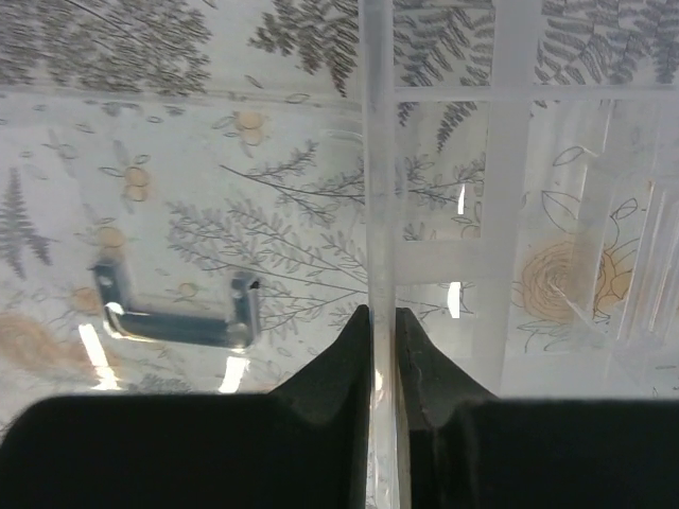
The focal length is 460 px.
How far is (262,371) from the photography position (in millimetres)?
251

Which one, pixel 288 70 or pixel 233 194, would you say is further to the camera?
pixel 233 194

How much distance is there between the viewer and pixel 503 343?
0.21m

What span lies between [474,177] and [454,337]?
8.0cm

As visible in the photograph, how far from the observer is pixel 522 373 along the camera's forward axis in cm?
22.0

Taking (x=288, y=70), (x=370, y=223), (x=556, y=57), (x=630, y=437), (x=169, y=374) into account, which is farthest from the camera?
(x=169, y=374)

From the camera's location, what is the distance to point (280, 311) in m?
0.23

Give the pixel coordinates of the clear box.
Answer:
[380, 191]

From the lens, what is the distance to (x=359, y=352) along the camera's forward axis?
10.2cm

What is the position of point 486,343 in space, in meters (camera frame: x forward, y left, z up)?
(0.216, -0.071, -0.043)

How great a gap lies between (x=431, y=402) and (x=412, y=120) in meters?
0.13

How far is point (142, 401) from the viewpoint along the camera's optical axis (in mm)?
35

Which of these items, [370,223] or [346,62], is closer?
[346,62]

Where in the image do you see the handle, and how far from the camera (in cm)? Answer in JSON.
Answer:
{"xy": [176, 328], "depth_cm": 24.6}

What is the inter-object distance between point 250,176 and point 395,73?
7.5 cm

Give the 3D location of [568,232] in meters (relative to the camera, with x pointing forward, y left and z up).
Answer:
(0.186, -0.097, 0.009)

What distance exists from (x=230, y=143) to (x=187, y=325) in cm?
10.0

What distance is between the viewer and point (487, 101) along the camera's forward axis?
17.0 centimetres

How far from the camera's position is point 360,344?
107 mm
